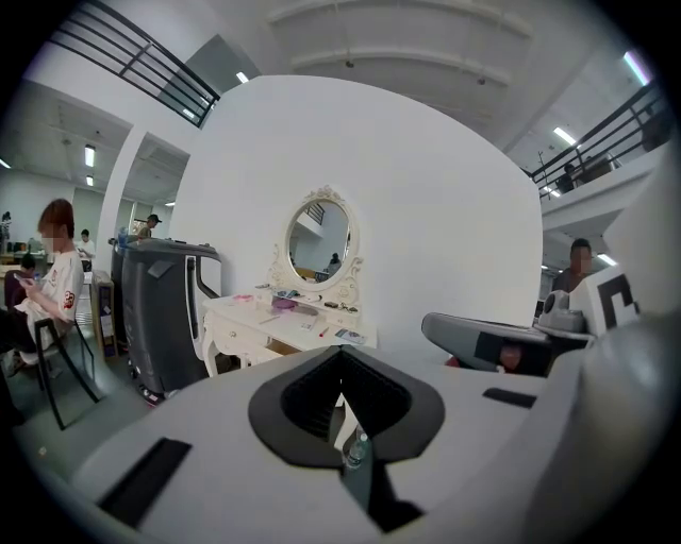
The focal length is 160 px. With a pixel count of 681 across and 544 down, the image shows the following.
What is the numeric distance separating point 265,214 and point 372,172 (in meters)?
0.82

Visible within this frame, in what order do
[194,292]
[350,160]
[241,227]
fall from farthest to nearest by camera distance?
[241,227] > [350,160] > [194,292]

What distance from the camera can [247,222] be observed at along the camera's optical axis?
114.2 centimetres

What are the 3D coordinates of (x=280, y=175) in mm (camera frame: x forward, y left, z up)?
(1084, 459, 730)

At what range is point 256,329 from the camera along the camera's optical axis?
25.76 inches

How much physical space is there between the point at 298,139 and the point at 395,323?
60.77 inches

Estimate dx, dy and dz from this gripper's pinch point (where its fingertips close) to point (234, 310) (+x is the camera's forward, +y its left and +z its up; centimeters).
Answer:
(63.8, 56.7, -16.0)

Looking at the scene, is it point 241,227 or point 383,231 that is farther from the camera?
point 241,227

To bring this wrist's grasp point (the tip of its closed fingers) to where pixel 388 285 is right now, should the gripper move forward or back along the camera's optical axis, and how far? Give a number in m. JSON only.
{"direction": "forward", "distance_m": 0.834}

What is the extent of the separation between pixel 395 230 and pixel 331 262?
0.45 m

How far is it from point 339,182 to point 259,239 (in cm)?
71.4

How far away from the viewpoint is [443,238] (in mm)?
857

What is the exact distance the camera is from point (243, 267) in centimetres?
114.6

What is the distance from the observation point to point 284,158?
1078 millimetres

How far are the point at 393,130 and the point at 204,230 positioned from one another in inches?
72.56

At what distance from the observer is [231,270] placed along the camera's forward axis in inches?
46.14

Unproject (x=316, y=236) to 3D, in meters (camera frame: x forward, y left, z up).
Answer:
(1.079, 0.163, 0.236)

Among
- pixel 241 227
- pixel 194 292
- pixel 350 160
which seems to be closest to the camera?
pixel 194 292

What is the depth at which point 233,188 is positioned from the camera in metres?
1.19

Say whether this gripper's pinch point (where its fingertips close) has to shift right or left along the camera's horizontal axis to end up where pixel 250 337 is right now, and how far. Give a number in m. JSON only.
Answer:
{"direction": "left", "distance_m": 0.436}

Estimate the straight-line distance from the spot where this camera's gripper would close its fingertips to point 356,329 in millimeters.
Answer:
794

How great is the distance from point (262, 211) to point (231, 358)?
130.0cm

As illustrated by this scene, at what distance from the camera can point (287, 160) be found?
1072mm

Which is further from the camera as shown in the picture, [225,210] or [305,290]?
[225,210]

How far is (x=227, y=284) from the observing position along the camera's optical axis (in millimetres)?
1178

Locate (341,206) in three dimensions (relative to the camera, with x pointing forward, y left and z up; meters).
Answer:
(0.971, -0.004, 0.406)

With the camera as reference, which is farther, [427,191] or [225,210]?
[225,210]
